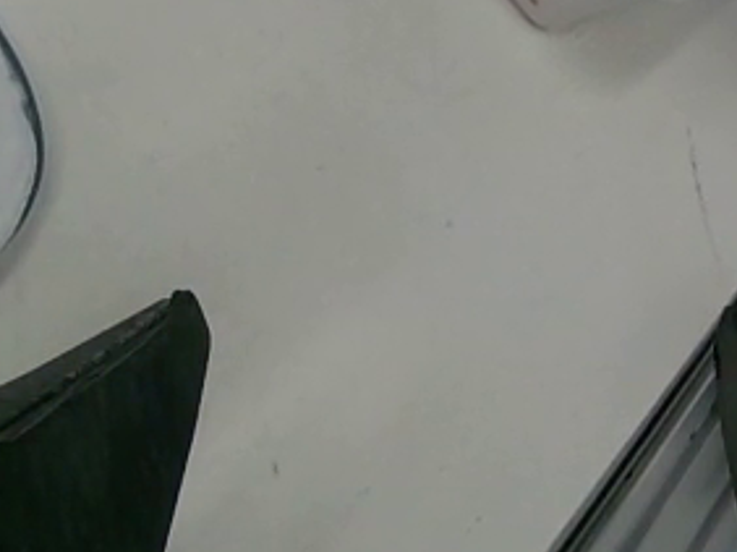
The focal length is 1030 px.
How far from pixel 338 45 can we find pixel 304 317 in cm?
14.1

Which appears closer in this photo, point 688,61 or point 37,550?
point 37,550

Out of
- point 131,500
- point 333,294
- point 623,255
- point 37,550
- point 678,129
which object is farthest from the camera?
point 678,129

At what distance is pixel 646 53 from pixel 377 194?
0.227 meters

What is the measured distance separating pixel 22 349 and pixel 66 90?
0.110 meters

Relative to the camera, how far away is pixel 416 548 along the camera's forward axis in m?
0.430

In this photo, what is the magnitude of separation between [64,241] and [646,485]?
0.939 feet

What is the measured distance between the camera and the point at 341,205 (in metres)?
0.468

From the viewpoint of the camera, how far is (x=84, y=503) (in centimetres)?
11.5

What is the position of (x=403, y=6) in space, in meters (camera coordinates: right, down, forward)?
(0.019, -0.140, 0.526)

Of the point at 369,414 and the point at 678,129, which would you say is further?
the point at 678,129

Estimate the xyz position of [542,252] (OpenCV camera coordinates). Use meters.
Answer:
(0.088, -0.012, 0.510)

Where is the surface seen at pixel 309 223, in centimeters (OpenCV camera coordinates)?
(-2.5, -2.4, 45.8)

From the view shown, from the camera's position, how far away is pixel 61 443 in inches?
4.29

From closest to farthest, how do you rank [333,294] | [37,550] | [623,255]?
[37,550] → [333,294] → [623,255]

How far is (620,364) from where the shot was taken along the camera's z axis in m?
0.509

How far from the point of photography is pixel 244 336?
42.8 centimetres

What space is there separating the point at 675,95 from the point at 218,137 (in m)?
0.294

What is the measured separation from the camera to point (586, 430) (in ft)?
1.598

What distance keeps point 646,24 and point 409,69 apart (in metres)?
0.187

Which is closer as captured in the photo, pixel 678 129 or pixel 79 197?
pixel 79 197

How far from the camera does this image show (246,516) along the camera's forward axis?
0.405 m

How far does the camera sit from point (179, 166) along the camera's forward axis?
44.0 cm
